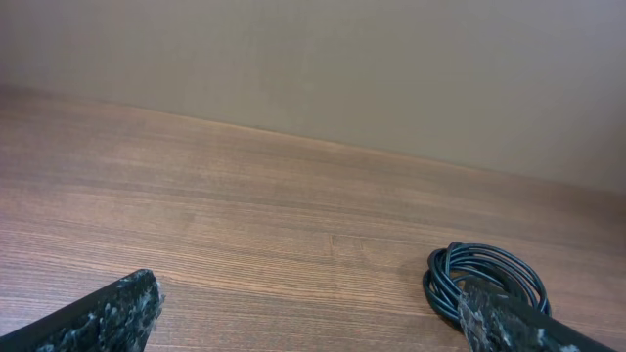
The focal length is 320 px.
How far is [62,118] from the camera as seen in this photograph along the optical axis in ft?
1.61

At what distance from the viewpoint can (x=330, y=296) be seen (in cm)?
30.7

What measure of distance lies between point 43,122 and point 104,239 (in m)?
0.29

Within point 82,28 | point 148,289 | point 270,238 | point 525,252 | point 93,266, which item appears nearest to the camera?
point 148,289

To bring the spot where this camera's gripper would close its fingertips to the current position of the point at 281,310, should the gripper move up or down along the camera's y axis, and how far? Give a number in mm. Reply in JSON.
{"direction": "down", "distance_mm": 85}

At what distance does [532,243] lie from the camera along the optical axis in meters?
0.47

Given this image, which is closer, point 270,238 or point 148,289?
point 148,289

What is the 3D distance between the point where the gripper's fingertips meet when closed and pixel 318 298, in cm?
22.3

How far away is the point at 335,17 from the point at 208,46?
221 millimetres

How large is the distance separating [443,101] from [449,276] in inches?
15.20

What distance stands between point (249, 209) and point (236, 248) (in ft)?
0.23

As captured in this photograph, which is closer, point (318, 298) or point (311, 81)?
point (318, 298)

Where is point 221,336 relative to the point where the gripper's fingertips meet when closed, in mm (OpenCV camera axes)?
(-72, 93, 155)

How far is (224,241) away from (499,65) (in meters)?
0.56

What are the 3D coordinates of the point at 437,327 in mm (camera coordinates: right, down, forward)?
(119, 144, 302)

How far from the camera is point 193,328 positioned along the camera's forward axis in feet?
0.82

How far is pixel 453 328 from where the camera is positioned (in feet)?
1.00

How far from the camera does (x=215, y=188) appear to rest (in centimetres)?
42.0

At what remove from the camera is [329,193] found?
1.532 ft

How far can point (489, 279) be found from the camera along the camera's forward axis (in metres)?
0.35

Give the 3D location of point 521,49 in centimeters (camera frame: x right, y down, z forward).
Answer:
(36.7, -22.6, 55.5)

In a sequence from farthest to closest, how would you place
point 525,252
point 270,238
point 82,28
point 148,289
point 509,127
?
point 509,127, point 82,28, point 525,252, point 270,238, point 148,289

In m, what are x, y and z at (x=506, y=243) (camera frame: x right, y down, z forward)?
(0.275, 0.096, 0.450)

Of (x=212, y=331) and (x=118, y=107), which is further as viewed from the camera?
(x=118, y=107)

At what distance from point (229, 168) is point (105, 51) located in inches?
12.56

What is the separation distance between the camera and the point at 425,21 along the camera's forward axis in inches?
20.83

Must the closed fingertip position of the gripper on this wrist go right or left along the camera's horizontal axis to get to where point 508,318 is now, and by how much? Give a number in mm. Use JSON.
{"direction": "right", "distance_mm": 47}
